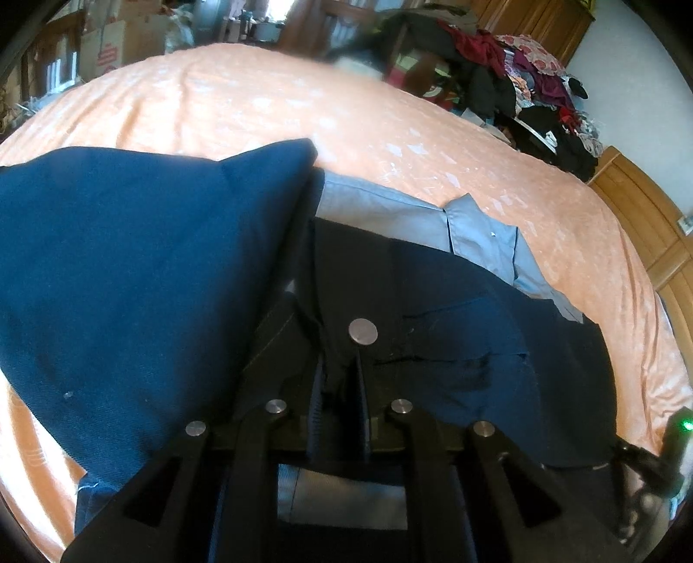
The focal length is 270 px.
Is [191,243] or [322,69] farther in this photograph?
[322,69]

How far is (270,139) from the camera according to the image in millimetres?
235

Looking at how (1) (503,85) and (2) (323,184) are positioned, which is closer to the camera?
(2) (323,184)

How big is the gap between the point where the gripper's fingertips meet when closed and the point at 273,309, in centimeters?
4.2

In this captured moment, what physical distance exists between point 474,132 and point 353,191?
83.1 cm

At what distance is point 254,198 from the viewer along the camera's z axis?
0.134 meters

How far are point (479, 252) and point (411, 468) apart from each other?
0.232 meters

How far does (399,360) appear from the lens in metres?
0.128

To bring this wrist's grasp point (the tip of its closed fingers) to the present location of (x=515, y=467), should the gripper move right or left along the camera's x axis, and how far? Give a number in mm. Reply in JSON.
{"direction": "right", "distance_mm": 44}

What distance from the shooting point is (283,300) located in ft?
0.420

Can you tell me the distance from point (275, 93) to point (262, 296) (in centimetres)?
38.3

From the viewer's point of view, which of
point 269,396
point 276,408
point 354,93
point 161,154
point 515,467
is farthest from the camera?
point 354,93

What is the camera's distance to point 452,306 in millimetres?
156

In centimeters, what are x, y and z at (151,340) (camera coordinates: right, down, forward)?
(-6.9, 1.9, 7.6)

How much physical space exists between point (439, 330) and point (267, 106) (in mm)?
344

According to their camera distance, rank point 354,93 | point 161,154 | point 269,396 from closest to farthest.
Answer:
point 269,396 < point 161,154 < point 354,93

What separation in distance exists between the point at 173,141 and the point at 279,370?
0.746 feet

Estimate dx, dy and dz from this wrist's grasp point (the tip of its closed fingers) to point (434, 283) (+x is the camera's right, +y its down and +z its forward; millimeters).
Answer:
(58, -37, 33)

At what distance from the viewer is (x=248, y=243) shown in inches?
4.76

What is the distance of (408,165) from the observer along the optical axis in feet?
1.036

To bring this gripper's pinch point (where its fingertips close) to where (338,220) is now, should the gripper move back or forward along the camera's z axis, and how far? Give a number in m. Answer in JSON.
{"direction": "forward", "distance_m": 0.059}

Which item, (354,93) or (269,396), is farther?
(354,93)

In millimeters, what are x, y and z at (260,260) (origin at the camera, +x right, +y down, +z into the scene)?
(-41, -13, 125)

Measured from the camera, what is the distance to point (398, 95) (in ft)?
2.207

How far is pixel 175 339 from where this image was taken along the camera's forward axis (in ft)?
0.267

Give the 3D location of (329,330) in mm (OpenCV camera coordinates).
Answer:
(-7, 20, 122)

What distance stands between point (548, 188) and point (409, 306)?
895mm
